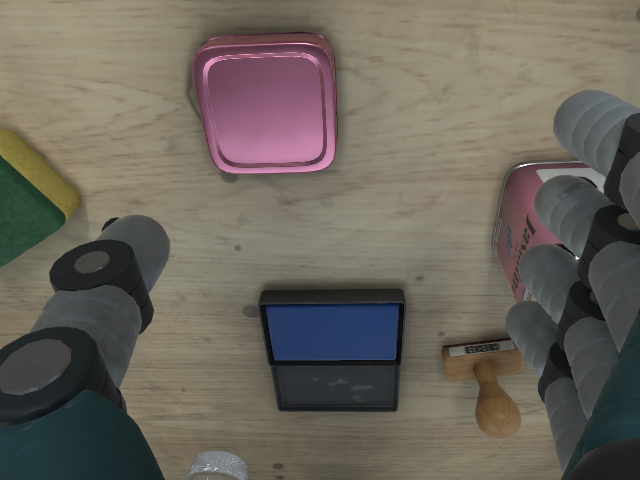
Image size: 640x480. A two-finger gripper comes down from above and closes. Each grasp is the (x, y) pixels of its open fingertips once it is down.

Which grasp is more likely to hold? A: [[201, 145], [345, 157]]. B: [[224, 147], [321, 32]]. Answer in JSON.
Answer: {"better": "A", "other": "finger_hits_object"}

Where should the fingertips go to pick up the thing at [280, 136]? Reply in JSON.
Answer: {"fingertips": [[194, 106], [347, 103]]}

